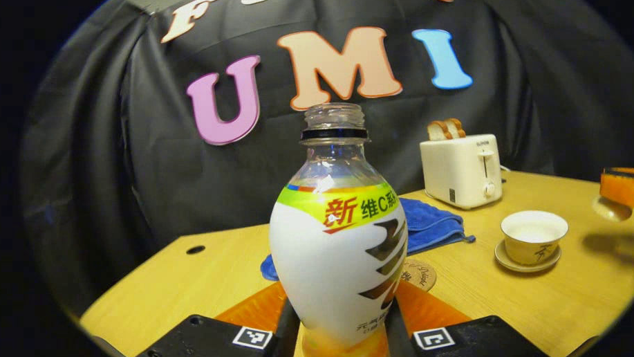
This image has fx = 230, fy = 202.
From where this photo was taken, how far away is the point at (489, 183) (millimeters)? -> 369 millimeters
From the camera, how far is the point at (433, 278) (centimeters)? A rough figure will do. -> 21 centimeters
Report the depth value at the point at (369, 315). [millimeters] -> 80 millimeters
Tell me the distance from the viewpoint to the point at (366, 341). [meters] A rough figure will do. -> 0.09 meters
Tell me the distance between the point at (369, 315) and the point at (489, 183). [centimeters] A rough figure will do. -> 45 centimeters
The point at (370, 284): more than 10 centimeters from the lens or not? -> No
